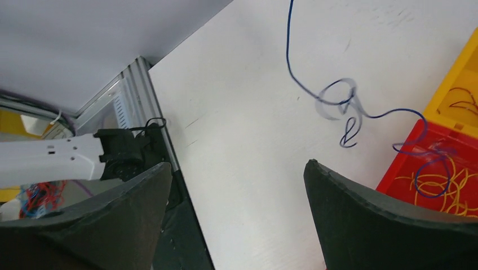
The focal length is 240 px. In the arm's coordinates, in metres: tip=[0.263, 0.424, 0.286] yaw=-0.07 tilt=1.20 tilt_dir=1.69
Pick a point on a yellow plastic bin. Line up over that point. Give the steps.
Yellow plastic bin: pixel (452, 108)
Spot straight below the gripper: (313, 190)
Error right in the picture ≈ 0.190 m
Error up in the picture ≈ 0.101 m
Picture right, in the arm's axes = (cos(yaw), sin(yaw)) = (cos(-0.07), sin(-0.07)) = (0.998, -0.070)
Picture up, in the arm's axes = (-sin(yaw), cos(yaw)) = (0.070, 0.998)
Move = error right · picture right + error up · picture up = 0.190 · (0.998, -0.070) + 0.101 · (0.070, 0.998) = (0.197, 0.087) m
Goal = tip + move = (0.263, 0.424) + (0.197, 0.087) = (0.460, 0.511) m
Length of the move = √(0.197² + 0.087²) = 0.215 m
Lined up already (within 0.02 m)? 0.215 ≥ 0.02, so no
